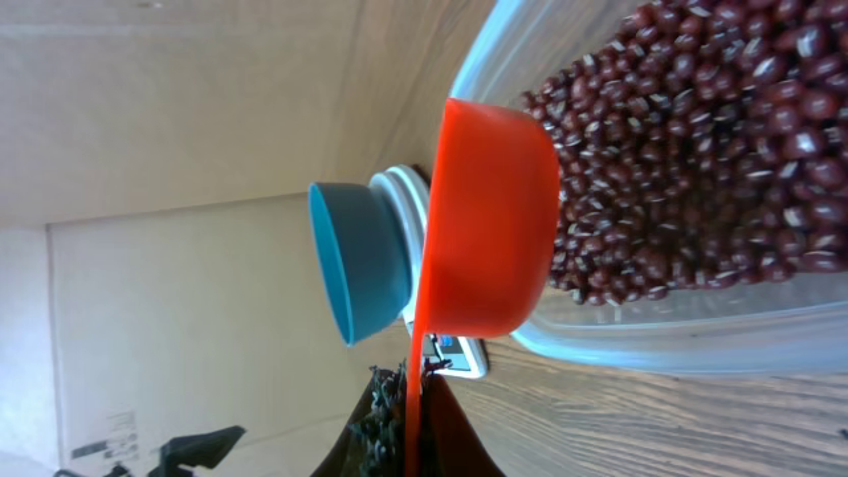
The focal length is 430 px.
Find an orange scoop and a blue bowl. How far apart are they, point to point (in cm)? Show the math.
Orange scoop: pixel (493, 212), depth ≈ 9.3 cm
Blue bowl: pixel (358, 233), depth ≈ 36.6 cm
Offset in the image plane ≈ 6.8 cm
Depth offset = 36.6 − 9.3 = 27.3 cm
Distance = √(offset in the image plane² + depth offset²) = √(6.8² + 27.3²) = 28.1 cm
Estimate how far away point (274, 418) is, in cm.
111.7
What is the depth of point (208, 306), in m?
1.083
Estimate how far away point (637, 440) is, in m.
0.222
